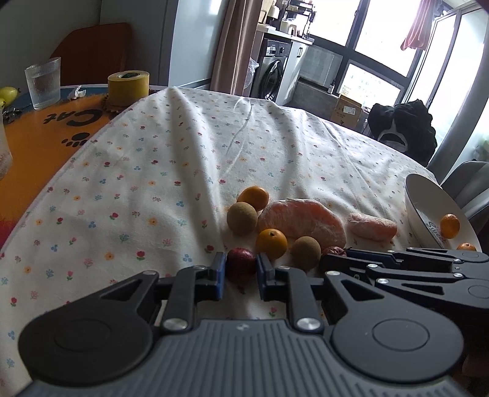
> To drag the white bowl located at [428, 203] away from the centre of the photo, which way should it be pulled, right or left?
A: left
B: right
B
> Pushing it away from the image centre, which direction does the white bowl located at [428, 203] go: right or left?
A: left
B: right
B
> If you swept your gaze across the photo from one side edge to the other, which edge, right or left, should you start from to reach the floral cloth located at [143, 197] as early as possible?
A: right
B: left
B
